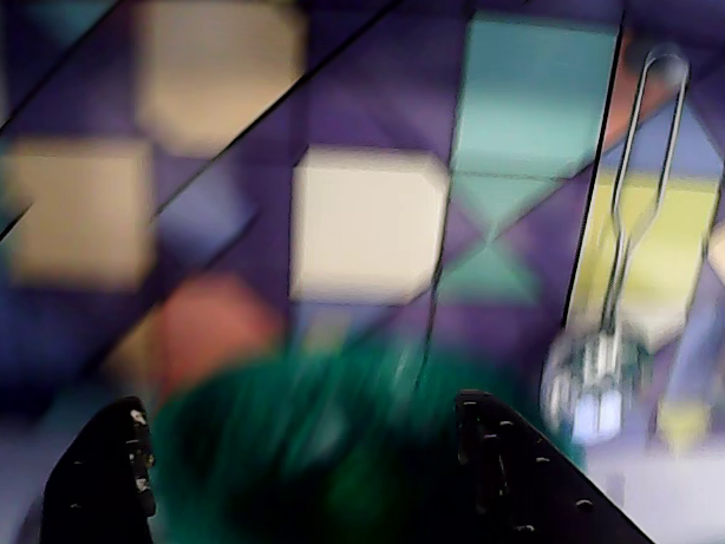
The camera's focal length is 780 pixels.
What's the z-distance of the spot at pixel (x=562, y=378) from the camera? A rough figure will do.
~32 cm

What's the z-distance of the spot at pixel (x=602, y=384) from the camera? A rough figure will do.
~32 cm

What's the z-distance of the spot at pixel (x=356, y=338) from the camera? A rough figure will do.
~32 cm

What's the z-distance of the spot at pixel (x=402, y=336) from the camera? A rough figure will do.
~32 cm

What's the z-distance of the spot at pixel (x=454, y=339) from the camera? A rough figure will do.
~32 cm

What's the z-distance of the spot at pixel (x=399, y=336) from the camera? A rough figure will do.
~32 cm

